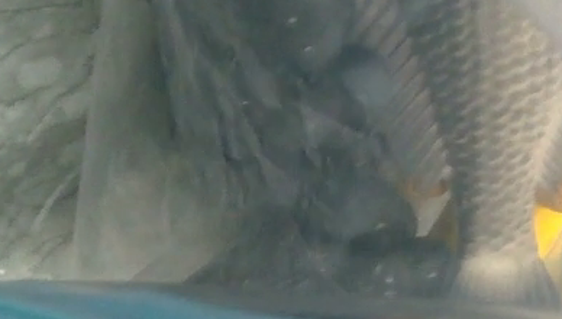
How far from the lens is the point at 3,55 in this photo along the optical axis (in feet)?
0.454

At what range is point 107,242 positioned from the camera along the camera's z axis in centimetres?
16.7

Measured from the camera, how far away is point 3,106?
14.2 centimetres

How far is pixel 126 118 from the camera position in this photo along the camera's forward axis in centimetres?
16.1

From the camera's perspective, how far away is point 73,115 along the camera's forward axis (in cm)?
15.2

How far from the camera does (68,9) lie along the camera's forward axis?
5.63 inches

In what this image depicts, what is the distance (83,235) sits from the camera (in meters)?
0.164

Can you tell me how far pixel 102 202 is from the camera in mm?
164
